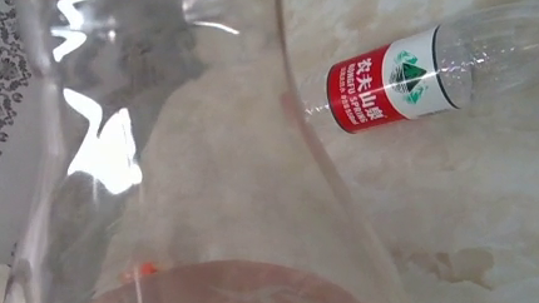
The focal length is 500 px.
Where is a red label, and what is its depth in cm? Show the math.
Location: (359, 104)
Opposite edges: (354, 58), (372, 127)
Apparent span = sqrt((372 - 354)^2 + (127 - 58)^2) = 71 px
Actual span ≈ 5.7 cm
Distance = focal length * actual span / apparent span = 500 * 5.7 / 71 = 40.1 cm
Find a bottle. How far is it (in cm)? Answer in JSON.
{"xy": [499, 50], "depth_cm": 37.0}
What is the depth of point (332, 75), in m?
0.406
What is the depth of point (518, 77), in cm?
35.4
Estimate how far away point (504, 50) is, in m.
0.368
